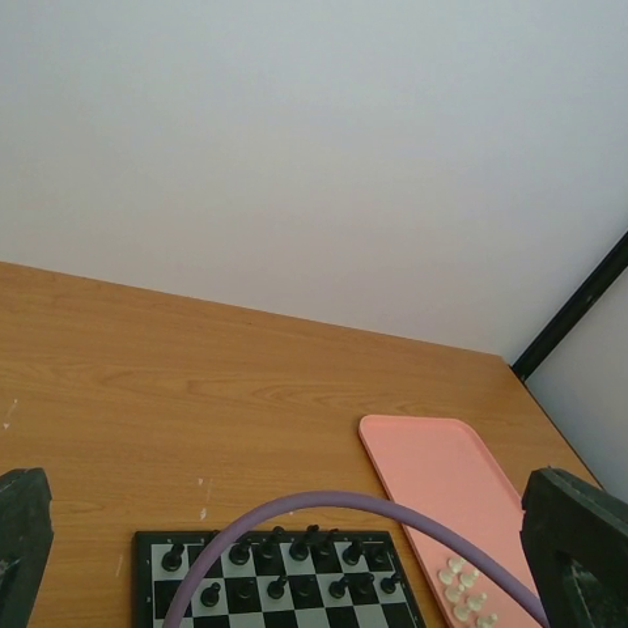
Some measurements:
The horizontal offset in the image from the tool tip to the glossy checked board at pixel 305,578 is 1.8 cm to the right.
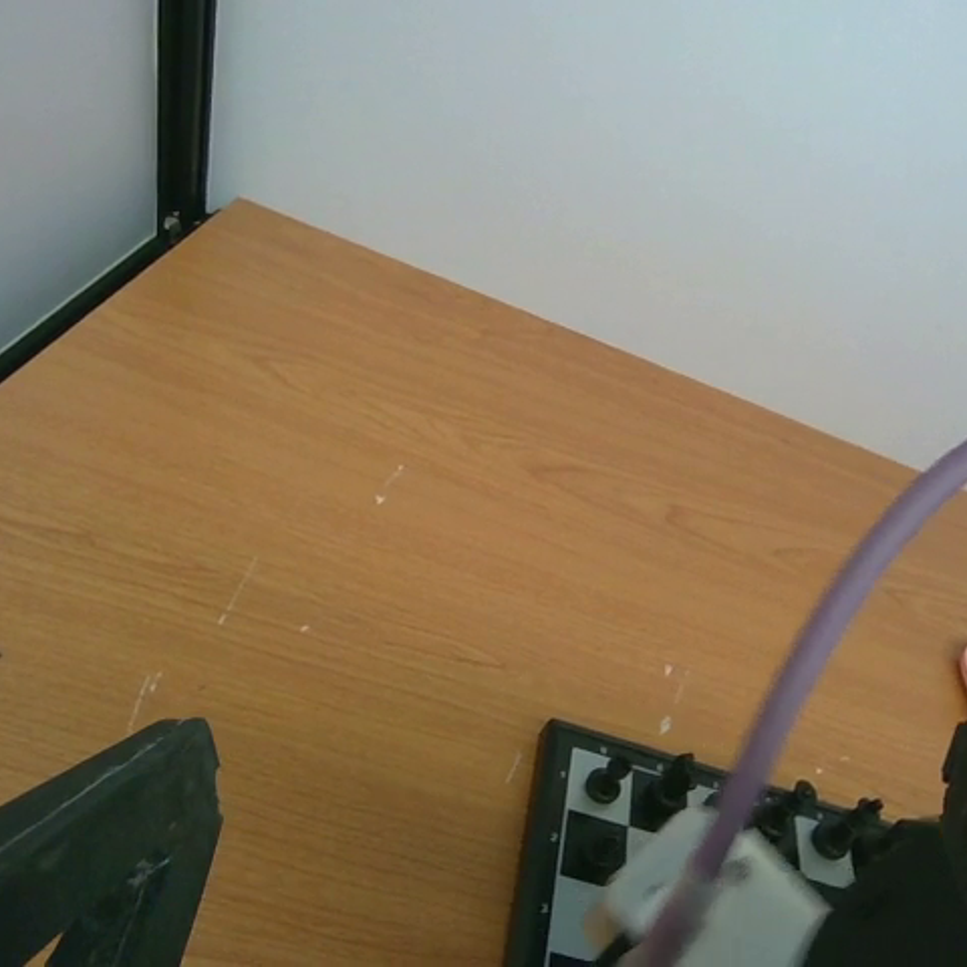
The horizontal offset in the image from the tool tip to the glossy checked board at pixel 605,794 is 1.2 cm to the right.
